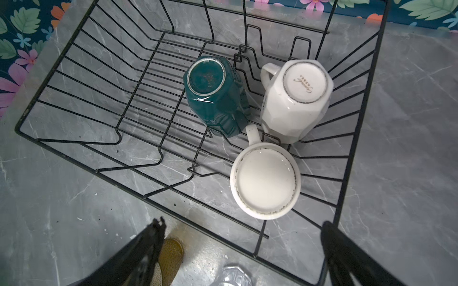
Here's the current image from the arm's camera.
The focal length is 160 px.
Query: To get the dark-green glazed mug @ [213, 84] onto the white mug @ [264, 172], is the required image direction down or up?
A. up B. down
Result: B
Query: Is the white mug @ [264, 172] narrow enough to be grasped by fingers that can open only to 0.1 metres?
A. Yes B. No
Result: A
